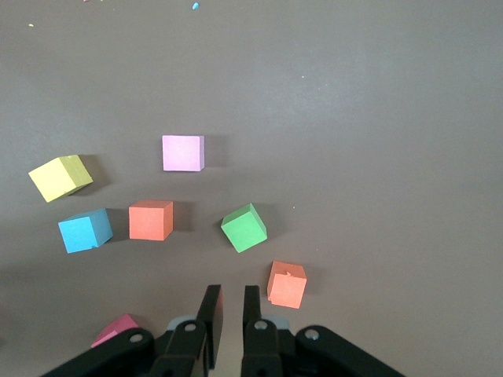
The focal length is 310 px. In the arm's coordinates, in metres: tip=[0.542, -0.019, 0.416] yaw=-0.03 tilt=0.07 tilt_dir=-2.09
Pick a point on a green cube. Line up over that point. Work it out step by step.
Green cube: pixel (244, 227)
Spot straight below the gripper: (253, 181)
Error right in the picture ≈ -0.015 m
Error up in the picture ≈ -0.072 m
Picture right, in the arm's axes = (cos(yaw), sin(yaw)) = (cos(-0.03), sin(-0.03)) = (1.000, -0.030)
Picture up, in the arm's axes = (-sin(yaw), cos(yaw)) = (0.030, 1.000)
Move = error right · picture right + error up · picture up = -0.015 · (1.000, -0.030) + (-0.072) · (0.030, 1.000) = (-0.017, -0.072) m
Target = tip + move = (0.542, -0.019) + (-0.017, -0.072) = (0.525, -0.091) m
Distance to move = √((-0.017)² + (-0.072)²) = 0.074 m
Already lined up (within 0.02 m)? 0.074 ≥ 0.02, so no
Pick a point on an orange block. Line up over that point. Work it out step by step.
Orange block: pixel (151, 216)
Spot straight below the gripper: (253, 181)
Error right in the picture ≈ -0.178 m
Error up in the picture ≈ -0.051 m
Picture right, in the arm's axes = (cos(yaw), sin(yaw)) = (cos(-0.03), sin(-0.03)) = (1.000, -0.030)
Picture up, in the arm's axes = (-sin(yaw), cos(yaw)) = (0.030, 1.000)
Move = error right · picture right + error up · picture up = -0.178 · (1.000, -0.030) + (-0.051) · (0.030, 1.000) = (-0.180, -0.046) m
Target = tip + move = (0.542, -0.019) + (-0.180, -0.046) = (0.362, -0.065) m
Distance to move = √((-0.180)² + (-0.046)²) = 0.186 m
Already lined up (within 0.02 m)? 0.186 ≥ 0.02, so no
